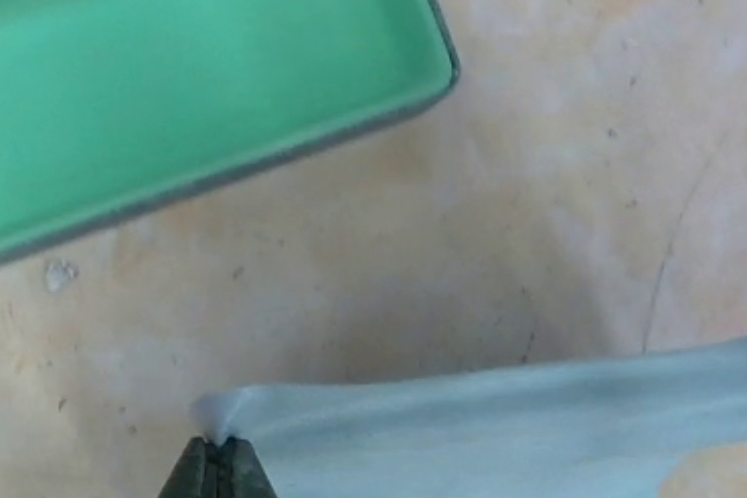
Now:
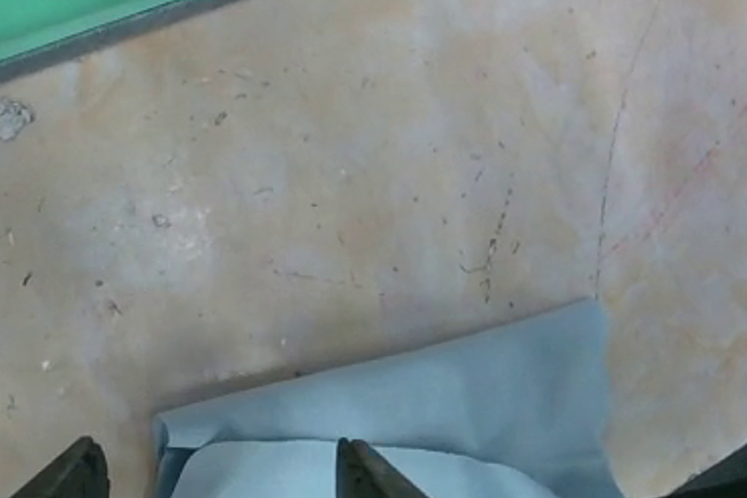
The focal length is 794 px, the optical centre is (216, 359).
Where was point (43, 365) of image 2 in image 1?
[70, 474]
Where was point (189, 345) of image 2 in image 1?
hidden
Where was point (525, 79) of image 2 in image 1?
[553, 230]
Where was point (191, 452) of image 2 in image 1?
moved
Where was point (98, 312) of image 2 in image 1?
[119, 433]
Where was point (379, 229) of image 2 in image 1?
[388, 370]
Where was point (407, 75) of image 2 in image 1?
[424, 230]
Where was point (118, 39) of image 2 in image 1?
[151, 209]
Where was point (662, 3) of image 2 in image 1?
[720, 149]
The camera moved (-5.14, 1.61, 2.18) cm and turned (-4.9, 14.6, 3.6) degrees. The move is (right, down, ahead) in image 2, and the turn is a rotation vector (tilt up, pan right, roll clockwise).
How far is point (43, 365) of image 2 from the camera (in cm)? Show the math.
Same point in image 1: (70, 474)
Lens distortion: small
With the camera's turn undone = (70, 474) rotated by (4.9, -14.6, -3.6) degrees = (-146, 428)
Disparity in x = -146 − 43 = -189 px
Pixels from centre = -146 − 216 = -362 px
Depth = (focal length × move right − pixels from centre × move ahead) / disparity = (794 × (-5.14) − (-362) × 2.18) / (-189) = (-4081.16 − (-789.16)) / (-189) = -3292 / (-189) = 17.4 cm
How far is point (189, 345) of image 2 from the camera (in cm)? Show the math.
Same point in image 1: hidden, so can't triangulate
Depth ≈ 18.5 cm
